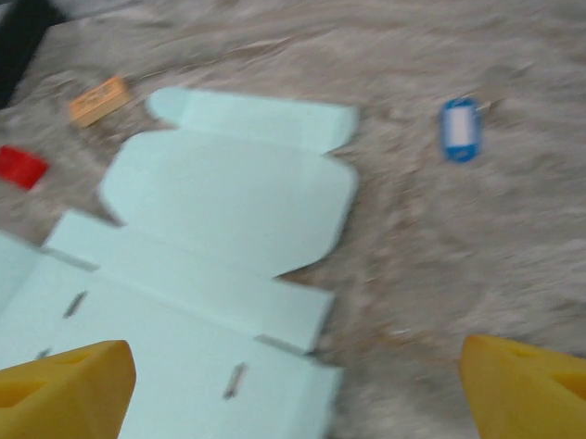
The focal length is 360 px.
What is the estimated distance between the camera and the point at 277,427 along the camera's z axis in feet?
0.67

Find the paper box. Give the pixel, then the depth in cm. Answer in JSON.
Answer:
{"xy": [219, 209], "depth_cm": 27.9}

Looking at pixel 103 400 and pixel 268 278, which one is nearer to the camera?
pixel 103 400

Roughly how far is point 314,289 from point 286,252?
33mm

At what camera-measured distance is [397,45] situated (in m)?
0.30

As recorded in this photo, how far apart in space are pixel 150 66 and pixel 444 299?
0.36 m

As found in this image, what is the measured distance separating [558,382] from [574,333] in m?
0.15

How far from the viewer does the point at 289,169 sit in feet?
0.91

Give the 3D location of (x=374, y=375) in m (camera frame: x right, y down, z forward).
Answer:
(0.046, 0.088, 0.202)

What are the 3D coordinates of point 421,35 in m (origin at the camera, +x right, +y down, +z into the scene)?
(0.108, -0.154, 0.301)

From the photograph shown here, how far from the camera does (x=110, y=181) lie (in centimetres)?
32.3

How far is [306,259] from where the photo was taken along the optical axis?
24.3 centimetres

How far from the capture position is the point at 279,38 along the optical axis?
1.138 ft

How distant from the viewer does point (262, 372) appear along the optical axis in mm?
219

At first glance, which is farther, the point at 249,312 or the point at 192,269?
the point at 192,269

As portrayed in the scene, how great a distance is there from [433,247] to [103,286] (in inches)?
9.51

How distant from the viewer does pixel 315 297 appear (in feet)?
0.76
